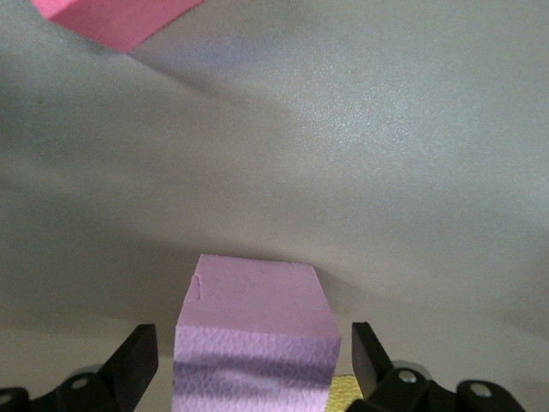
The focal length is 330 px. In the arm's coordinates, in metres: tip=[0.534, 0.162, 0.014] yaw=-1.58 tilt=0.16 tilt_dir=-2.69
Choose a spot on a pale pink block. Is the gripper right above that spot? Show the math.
Pale pink block: pixel (254, 309)
Spot straight below the gripper: (254, 328)
Error right in the image ≈ 0.000 m
Error up in the image ≈ 0.028 m
Image right, in the arm's axes = (cos(yaw), sin(yaw)) = (cos(-1.58), sin(-1.58)) = (-0.009, -1.000)
Image up, in the arm's axes = (-sin(yaw), cos(yaw)) = (1.000, -0.009)
Move = error right · image right + error up · image up = 0.000 · (-0.009, -1.000) + 0.028 · (1.000, -0.009) = (0.028, 0.000) m
Target = tip + move = (0.534, 0.162) + (0.028, 0.000) = (0.562, 0.162) m
Length of the move = √(0.028² + 0.000²) = 0.028 m
Lined up (within 0.02 m)? 0.028 ≥ 0.02, so no
